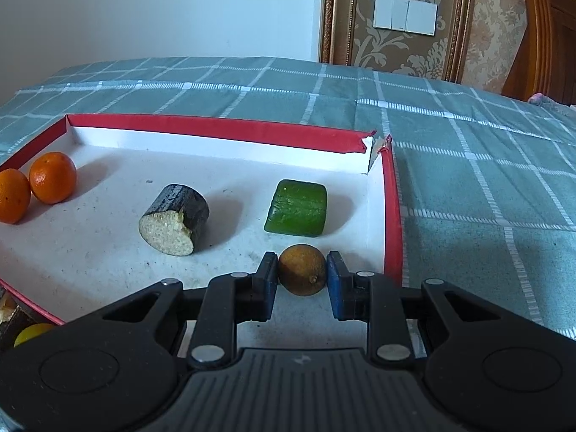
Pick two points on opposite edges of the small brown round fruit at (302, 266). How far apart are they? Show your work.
Actual size ≈ 2.3 cm
Edge pixels: (302, 243), (302, 296)
Size in the image = 296 - 243 = 53 px
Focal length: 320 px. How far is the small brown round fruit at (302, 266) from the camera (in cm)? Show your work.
Distance from the camera = focal length · actual size / size in the image = 320 · 2.3 / 53 = 13.9 cm
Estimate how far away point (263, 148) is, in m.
0.25
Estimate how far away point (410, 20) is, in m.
0.69
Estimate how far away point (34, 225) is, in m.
0.18
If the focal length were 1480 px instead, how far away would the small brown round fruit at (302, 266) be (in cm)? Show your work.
Distance from the camera = focal length · actual size / size in the image = 1480 · 2.3 / 53 = 64.2 cm
